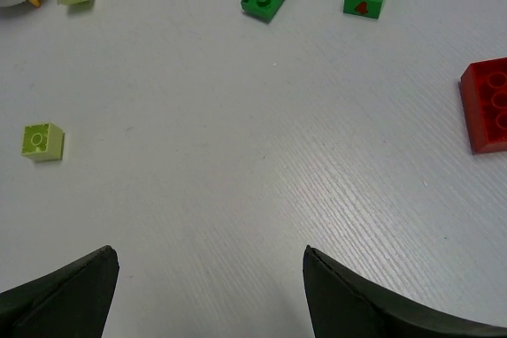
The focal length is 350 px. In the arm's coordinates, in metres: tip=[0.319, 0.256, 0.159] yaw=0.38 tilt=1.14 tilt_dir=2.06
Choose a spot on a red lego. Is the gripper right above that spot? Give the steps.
Red lego: pixel (484, 80)
Going straight down, the gripper lands at: (256, 278)
Offset right in the image ≈ 0.175 m
Offset up in the image ≈ 0.142 m
Image right, in the arm's axes = (cos(yaw), sin(yaw)) = (cos(0.38), sin(0.38)) = (0.929, 0.371)
Image up, in the arm's axes = (-sin(yaw), cos(yaw)) = (-0.371, 0.929)
Move = offset right × image right + offset up × image up = 0.175 × (0.929, 0.371) + 0.142 × (-0.371, 0.929) = (0.110, 0.197) m
New position = tip + move = (0.319, 0.256) + (0.110, 0.197) = (0.429, 0.453) m
Distance to move = √(0.110² + 0.197²) = 0.226 m
Lined up (within 0.02 m)? 0.226 ≥ 0.02, so no
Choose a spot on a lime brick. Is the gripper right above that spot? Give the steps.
Lime brick: pixel (43, 139)
Going straight down, the gripper lands at: (256, 278)
Offset right in the image ≈ -0.210 m
Offset up in the image ≈ 0.137 m
Image right, in the arm's axes = (cos(yaw), sin(yaw)) = (cos(0.38), sin(0.38)) = (0.929, 0.371)
Image up, in the arm's axes = (-sin(yaw), cos(yaw)) = (-0.371, 0.929)
Move = offset right × image right + offset up × image up = -0.210 × (0.929, 0.371) + 0.137 × (-0.371, 0.929) = (-0.246, 0.049) m
New position = tip + move = (0.319, 0.256) + (-0.246, 0.049) = (0.073, 0.305) m
Distance to move = √((-0.246)² + 0.049²) = 0.251 m
Lined up (within 0.02 m)? 0.251 ≥ 0.02, so no
